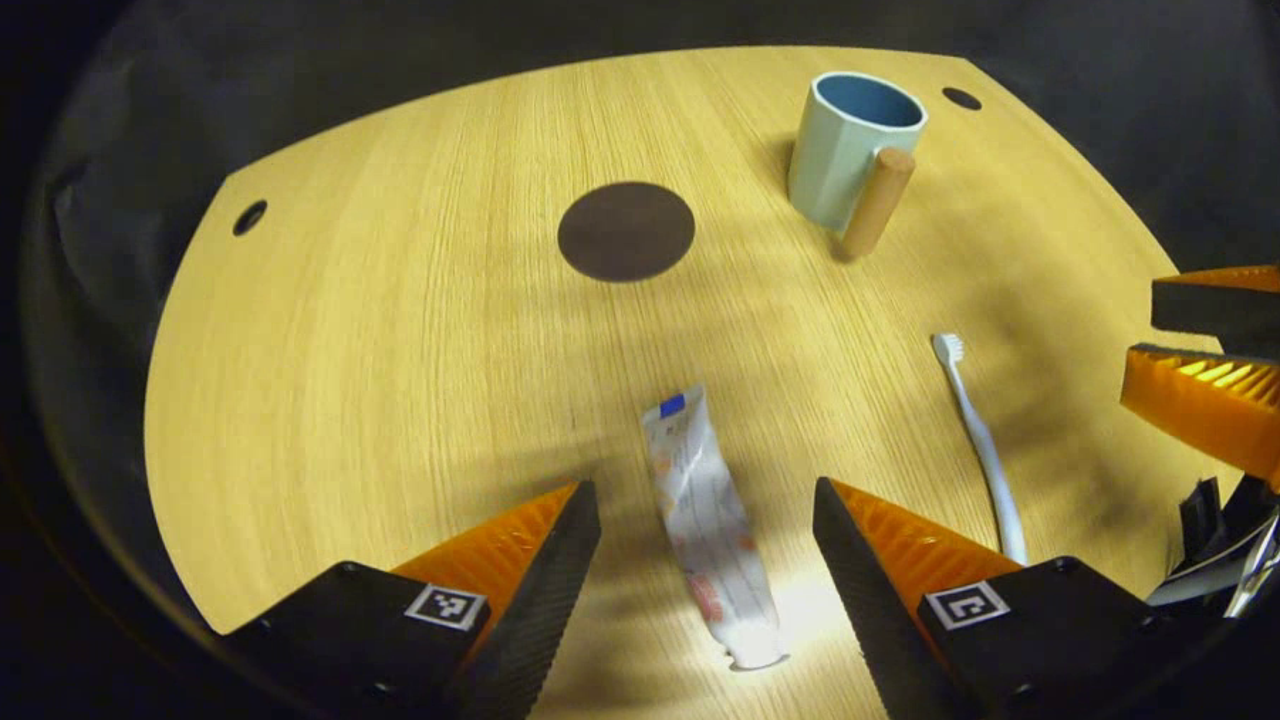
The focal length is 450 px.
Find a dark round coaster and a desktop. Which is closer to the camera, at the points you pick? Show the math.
Dark round coaster: at (628, 230), depth ≈ 28.2 cm
Desktop: at (389, 347), depth ≈ 22.8 cm
Comparison: 22.8 < 28.2
Answer: desktop
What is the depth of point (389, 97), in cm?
34.6
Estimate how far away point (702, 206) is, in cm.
29.9
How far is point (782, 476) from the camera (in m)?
0.21
